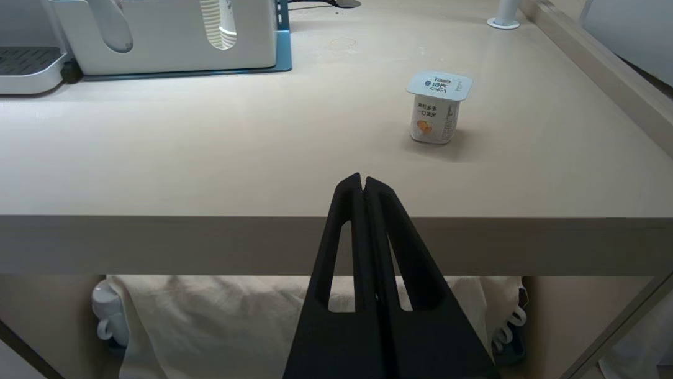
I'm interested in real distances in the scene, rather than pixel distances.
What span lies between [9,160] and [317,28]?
501mm

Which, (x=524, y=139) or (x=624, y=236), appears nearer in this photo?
(x=624, y=236)

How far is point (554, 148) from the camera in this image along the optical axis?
1.495ft

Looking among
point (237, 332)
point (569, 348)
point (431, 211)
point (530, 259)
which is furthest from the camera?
point (237, 332)

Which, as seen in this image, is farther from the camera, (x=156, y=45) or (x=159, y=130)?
(x=156, y=45)

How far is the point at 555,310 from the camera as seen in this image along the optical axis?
65.0 cm

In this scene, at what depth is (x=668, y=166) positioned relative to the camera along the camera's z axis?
43.2cm

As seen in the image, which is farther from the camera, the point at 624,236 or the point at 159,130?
the point at 159,130

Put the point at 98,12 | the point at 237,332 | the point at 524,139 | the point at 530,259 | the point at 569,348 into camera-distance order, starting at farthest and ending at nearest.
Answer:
1. the point at 237,332
2. the point at 569,348
3. the point at 98,12
4. the point at 524,139
5. the point at 530,259

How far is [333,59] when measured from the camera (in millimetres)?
628

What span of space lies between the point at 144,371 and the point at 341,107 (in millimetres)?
595

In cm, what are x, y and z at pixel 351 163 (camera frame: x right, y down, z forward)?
(1.5, -2.7, 43.1)

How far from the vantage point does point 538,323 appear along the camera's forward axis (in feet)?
2.284

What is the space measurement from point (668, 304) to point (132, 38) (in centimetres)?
93.2

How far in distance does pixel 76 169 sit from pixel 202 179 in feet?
0.453

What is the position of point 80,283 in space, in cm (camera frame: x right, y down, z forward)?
(-43.5, 16.0, 66.8)

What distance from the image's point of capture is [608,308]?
0.533 m

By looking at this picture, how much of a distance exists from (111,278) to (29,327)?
139 millimetres

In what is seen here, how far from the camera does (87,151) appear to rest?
44.2 cm

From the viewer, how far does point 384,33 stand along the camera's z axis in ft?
2.326

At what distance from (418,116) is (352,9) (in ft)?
1.492

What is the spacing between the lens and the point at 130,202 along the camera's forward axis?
38.1cm

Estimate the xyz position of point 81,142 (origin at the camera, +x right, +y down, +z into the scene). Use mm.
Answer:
(-290, -53, 455)
